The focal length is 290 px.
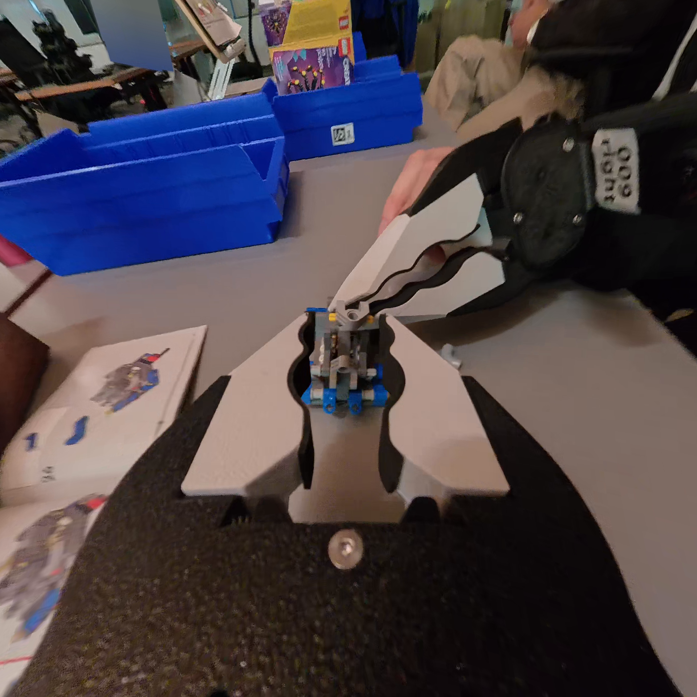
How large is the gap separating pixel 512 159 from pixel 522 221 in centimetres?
3.2

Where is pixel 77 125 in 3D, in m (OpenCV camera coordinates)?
(-2.186, -1.800, 2.356)

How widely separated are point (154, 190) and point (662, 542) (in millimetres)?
432

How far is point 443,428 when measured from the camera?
0.077 metres

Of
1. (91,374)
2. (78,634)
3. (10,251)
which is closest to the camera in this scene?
(78,634)

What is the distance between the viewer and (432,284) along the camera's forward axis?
0.170 metres

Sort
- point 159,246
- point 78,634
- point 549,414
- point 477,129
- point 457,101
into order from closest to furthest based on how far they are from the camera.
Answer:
point 78,634
point 549,414
point 159,246
point 477,129
point 457,101

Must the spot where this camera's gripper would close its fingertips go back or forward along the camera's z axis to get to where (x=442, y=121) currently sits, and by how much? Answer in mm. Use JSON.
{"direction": "forward", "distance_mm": 483}

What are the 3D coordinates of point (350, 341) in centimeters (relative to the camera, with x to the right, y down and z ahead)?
(0.1, -0.4, 17.0)

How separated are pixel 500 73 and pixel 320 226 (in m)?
1.191

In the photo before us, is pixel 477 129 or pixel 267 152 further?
pixel 477 129

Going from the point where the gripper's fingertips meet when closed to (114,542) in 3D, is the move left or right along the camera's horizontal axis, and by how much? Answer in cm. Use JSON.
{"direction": "left", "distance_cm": 4.3}

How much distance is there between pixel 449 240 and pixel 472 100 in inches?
52.32

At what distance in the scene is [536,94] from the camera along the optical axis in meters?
0.885

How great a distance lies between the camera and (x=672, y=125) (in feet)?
0.367

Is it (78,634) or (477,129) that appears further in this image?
(477,129)

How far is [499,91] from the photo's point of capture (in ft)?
3.434

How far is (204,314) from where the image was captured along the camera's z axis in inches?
10.86

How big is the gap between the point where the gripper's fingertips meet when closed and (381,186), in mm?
325

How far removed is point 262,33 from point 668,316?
5657mm

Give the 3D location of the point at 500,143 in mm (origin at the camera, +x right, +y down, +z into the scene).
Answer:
(77, -104, 149)

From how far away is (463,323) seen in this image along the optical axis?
230mm

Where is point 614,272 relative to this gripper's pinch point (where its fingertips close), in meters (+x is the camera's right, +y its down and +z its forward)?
(0.192, -0.041, 0.059)

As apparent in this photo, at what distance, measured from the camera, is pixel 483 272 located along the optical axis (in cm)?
17.1

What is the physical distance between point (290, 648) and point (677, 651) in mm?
172

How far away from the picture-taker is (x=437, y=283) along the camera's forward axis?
170mm
